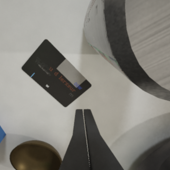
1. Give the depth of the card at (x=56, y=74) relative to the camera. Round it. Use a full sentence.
Relative to the camera, the card at (x=56, y=74) sits at a depth of 16 cm.
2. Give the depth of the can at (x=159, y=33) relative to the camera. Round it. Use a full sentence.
Relative to the camera, the can at (x=159, y=33) sits at a depth of 3 cm.
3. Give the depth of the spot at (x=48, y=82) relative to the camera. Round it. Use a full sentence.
Relative to the camera, the spot at (x=48, y=82) sits at a depth of 16 cm.
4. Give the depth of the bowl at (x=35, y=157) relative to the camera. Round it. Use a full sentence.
Relative to the camera, the bowl at (x=35, y=157) sits at a depth of 21 cm.
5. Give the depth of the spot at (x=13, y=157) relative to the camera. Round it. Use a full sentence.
Relative to the camera, the spot at (x=13, y=157) sits at a depth of 19 cm.
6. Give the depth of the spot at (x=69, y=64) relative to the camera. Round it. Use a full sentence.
Relative to the camera, the spot at (x=69, y=64) sits at a depth of 16 cm.
